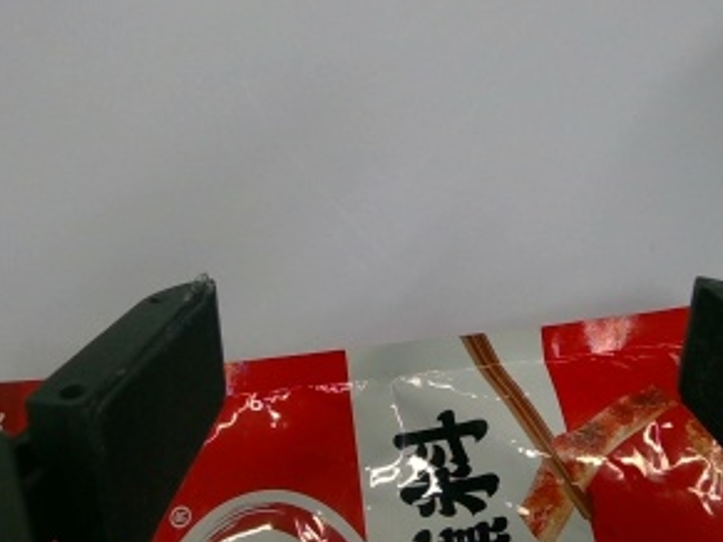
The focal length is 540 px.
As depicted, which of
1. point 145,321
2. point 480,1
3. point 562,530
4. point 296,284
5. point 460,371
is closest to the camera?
point 145,321

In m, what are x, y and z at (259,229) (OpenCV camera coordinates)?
(-0.036, -0.015, 0.195)

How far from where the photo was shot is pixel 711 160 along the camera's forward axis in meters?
0.196

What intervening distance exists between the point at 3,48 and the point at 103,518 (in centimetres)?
24.9

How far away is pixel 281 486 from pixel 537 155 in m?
0.146

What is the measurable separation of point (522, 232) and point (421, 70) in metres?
0.084

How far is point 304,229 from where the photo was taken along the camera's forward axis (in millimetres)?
193

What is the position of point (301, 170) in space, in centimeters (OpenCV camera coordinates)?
(-2.2, -3.8, 20.5)

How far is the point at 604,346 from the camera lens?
15.2 cm

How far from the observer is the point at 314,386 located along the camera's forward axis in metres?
0.158

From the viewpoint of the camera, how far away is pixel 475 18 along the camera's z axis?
0.771 ft

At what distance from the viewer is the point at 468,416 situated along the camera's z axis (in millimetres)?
149

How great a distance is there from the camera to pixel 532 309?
6.89 inches

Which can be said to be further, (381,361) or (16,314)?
(16,314)

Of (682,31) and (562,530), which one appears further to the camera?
(682,31)

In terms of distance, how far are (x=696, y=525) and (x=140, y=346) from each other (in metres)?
0.132

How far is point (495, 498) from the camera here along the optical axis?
140mm

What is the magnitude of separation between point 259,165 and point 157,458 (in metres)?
0.148

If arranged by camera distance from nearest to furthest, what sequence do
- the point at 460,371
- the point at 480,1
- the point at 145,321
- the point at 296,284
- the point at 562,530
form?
the point at 145,321 < the point at 562,530 < the point at 460,371 < the point at 296,284 < the point at 480,1

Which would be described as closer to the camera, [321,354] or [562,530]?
[562,530]

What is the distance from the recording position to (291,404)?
157mm

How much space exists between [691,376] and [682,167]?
0.448 feet

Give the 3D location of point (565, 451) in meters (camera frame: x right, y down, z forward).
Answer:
(0.053, 0.047, 0.138)
